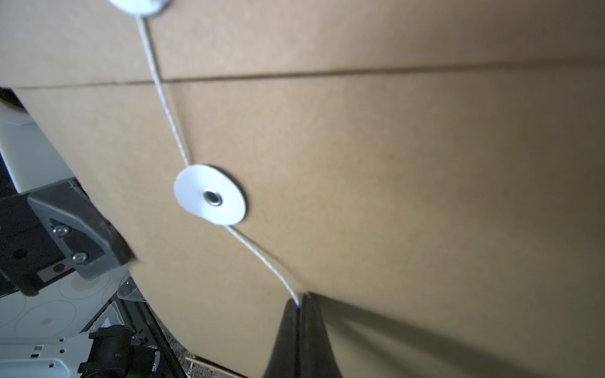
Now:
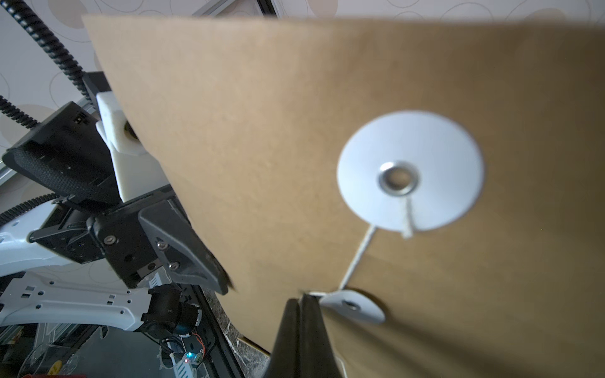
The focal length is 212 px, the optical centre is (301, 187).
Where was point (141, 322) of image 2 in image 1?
[78, 374]
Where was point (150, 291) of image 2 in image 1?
[92, 335]
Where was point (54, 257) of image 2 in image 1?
out of view
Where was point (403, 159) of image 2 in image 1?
moved
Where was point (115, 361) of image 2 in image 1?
out of view
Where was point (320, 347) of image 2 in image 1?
on the gripper
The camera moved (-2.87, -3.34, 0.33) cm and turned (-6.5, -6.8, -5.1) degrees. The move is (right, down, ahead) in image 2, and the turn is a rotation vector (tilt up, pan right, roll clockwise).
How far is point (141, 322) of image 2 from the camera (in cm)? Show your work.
In image 1: (78, 374)
Lens distortion: small, but non-square pixels can throw off triangulation
Estimated depth: about 41.1 cm
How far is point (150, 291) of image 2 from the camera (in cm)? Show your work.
In image 1: (92, 335)
Lens distortion: small, but non-square pixels can throw off triangulation
Estimated depth: about 44.5 cm
